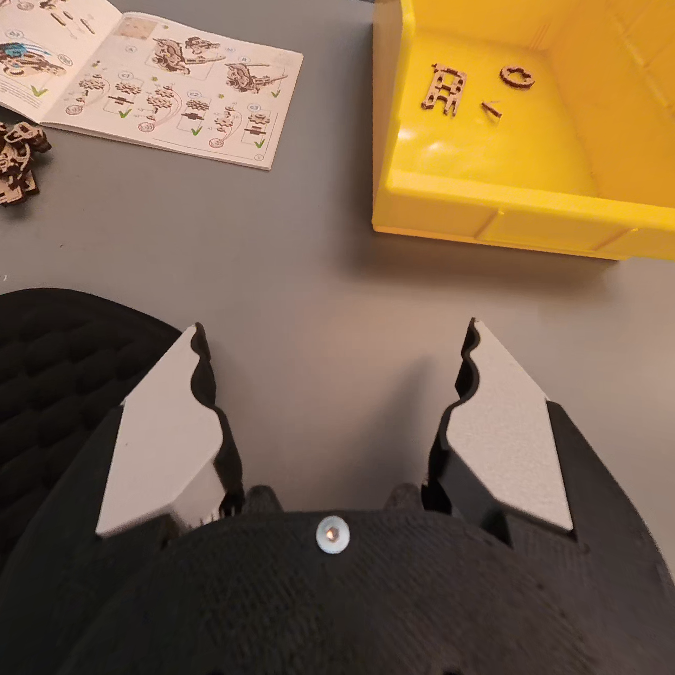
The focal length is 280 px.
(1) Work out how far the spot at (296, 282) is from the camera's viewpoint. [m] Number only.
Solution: 0.172
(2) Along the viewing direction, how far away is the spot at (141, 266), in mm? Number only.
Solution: 164
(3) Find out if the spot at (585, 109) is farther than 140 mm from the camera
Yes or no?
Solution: yes
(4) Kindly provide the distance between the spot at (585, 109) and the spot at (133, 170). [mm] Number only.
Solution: 369
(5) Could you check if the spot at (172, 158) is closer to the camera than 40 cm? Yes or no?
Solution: yes
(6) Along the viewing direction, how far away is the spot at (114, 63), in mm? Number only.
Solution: 214
